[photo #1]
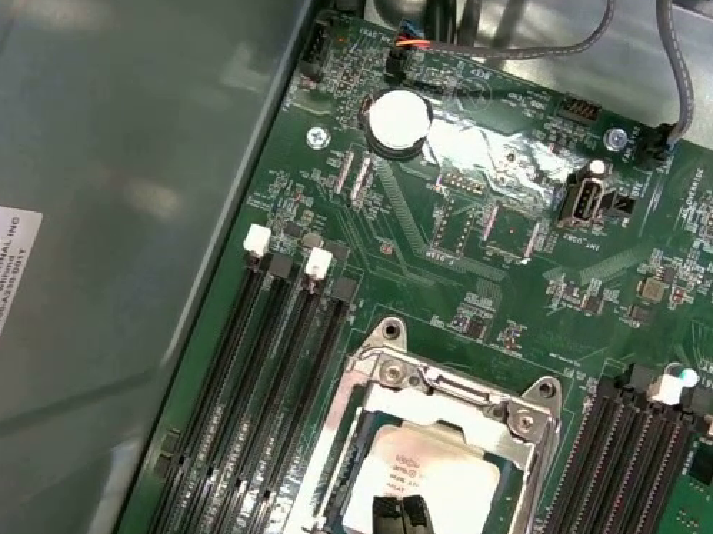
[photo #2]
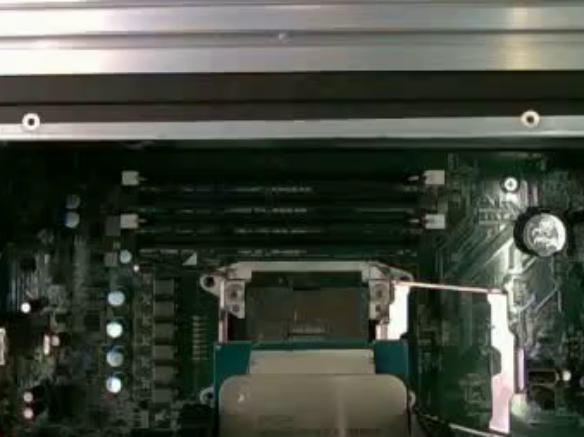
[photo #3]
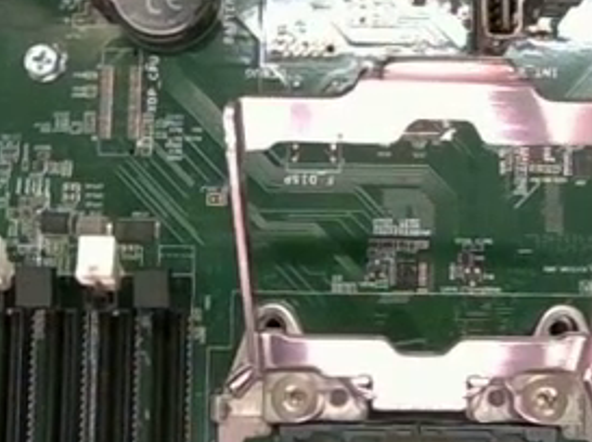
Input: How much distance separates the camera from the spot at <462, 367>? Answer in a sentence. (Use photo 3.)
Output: In camera coordinates, the spot at <462, 367> has a depth of 15.5 cm.
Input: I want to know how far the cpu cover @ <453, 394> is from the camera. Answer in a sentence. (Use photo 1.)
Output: Measured from the camera, the cpu cover @ <453, 394> is 18.3 cm away.
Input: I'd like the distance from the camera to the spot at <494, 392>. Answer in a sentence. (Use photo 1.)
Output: The distance from the camera to the spot at <494, 392> comes out to 18.3 cm.
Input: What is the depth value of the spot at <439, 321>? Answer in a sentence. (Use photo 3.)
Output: From the lens, the spot at <439, 321> is about 16.5 cm away.
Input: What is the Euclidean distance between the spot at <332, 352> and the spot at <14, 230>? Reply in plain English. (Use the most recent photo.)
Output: Straight-line distance, the spot at <332, 352> to the spot at <14, 230>: 6.7 cm.
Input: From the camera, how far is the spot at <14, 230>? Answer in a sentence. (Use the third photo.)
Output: The spot at <14, 230> appears at a camera distance of 17.2 cm.
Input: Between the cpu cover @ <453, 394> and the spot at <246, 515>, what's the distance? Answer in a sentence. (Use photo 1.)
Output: The distance from the cpu cover @ <453, 394> to the spot at <246, 515> is 8.0 cm.
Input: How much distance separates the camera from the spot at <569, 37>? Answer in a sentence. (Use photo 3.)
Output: Relative to the camera, the spot at <569, 37> sits at a depth of 16.7 cm.
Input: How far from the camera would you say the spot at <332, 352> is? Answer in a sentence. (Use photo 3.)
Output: As far as I can tell, the spot at <332, 352> is 15.9 cm from the camera.
